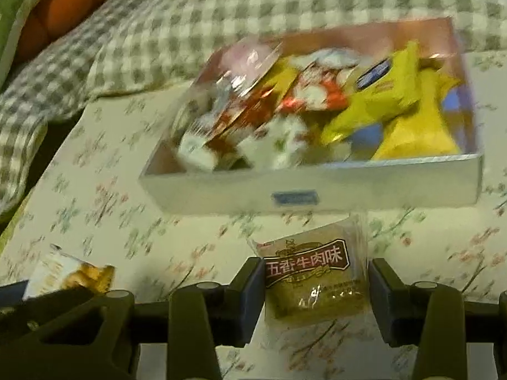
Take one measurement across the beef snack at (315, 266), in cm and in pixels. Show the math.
Physical size ≈ 3.1 cm
Endpoints: (308, 230), (326, 319)
Size in pixels = √((326 − 308)² + (319 − 230)²) = 91 px
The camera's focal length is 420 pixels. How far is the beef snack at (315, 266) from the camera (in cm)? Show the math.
Depth = focal length × physical size ÷ size in pixels = 420 × 3.1 ÷ 91 = 14.3 cm
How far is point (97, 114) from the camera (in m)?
0.482
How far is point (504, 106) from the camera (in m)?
0.326
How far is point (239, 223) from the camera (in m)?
0.311
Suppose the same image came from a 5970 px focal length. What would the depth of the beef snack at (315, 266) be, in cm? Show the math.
Depth = focal length × physical size ÷ size in pixels = 5970 × 3.1 ÷ 91 = 203.4 cm
